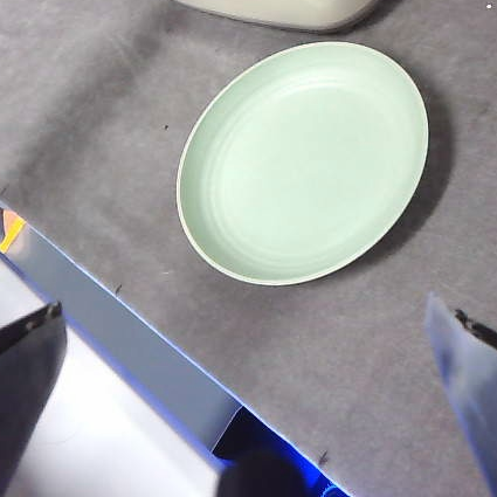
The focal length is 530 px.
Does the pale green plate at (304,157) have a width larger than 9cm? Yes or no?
Yes

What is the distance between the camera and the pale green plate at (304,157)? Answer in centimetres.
39.9cm

